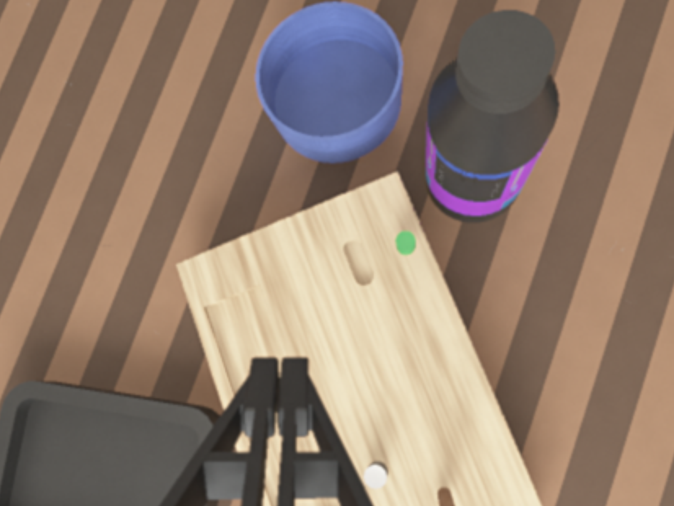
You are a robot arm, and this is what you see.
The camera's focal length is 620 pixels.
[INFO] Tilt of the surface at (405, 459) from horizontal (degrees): 0
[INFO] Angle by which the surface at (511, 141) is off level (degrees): 66
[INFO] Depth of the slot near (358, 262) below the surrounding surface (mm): 3
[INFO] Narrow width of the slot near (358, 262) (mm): 9
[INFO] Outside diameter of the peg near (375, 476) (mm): 9
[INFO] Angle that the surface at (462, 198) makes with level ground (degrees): 90
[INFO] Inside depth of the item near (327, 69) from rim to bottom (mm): 30
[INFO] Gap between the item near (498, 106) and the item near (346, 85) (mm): 24
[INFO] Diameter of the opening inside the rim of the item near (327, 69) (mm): 69
